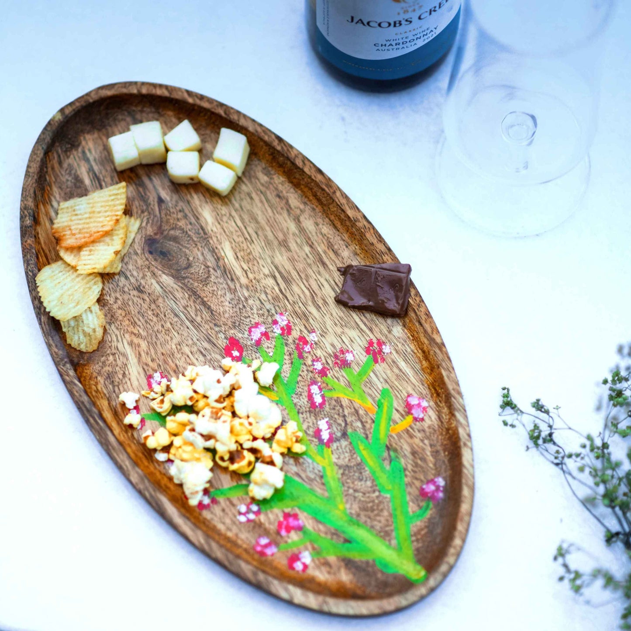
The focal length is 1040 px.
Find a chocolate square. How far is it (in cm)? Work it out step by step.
Location: (376, 287)
Endpoints: (342, 286), (409, 289)
Span in the image = sqrt((409 - 342)^2 + (289 - 286)^2) = 67 px
Real span ≈ 3.6 cm
Depth = focal length * real span / span in the image = 1040 * 3.6 / 67 = 55.9 cm
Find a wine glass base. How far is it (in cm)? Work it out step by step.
Location: (508, 198)
Endpoints: (439, 187), (576, 206)
Span in the image = sqrt((576 - 439)^2 + (206 - 187)^2) = 138 px
Real span ≈ 7.9 cm
Depth = focal length * real span / span in the image = 1040 * 7.9 / 138 = 59.5 cm
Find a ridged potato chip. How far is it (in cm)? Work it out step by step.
Location: (89, 216)
Endpoints: (55, 237), (126, 192)
Span in the image = sqrt((126 - 55)^2 + (237 - 192)^2) = 84 px
Real span ≈ 4.6 cm
Depth = focal length * real span / span in the image = 1040 * 4.6 / 84 = 57.0 cm
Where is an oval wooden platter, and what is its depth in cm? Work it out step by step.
Location: (228, 294)
Endpoints: (81, 98), (429, 590)
Span in the image = sqrt((429 - 81)^2 + (590 - 98)^2) = 603 px
Real span ≈ 32.6 cm
Depth = focal length * real span / span in the image = 1040 * 32.6 / 603 = 56.2 cm
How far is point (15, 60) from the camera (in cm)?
63.5
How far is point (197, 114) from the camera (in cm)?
60.2
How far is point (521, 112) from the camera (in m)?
0.60
